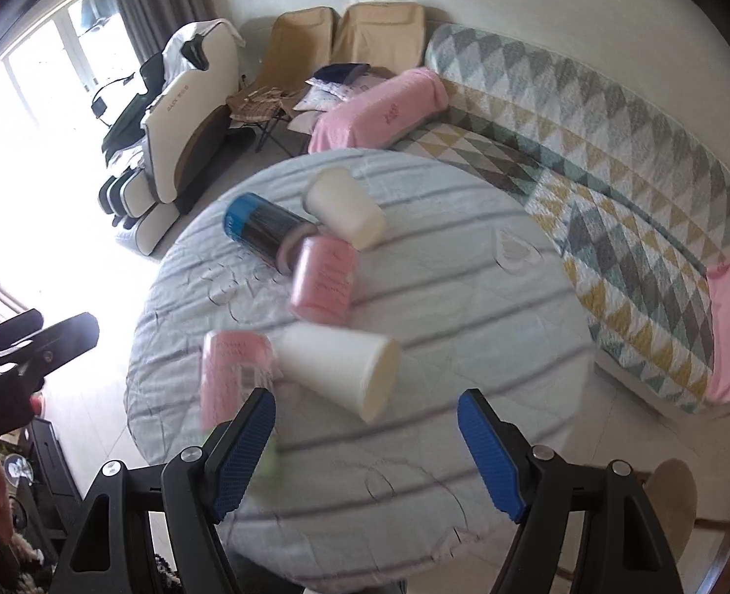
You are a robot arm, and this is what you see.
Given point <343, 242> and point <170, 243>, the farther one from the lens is point <170, 243>.
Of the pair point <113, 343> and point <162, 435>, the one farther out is point <113, 343>.
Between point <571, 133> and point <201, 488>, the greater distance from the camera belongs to point <571, 133>.
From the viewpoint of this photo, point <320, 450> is 236 mm away.
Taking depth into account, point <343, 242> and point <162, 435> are 281 mm apart.
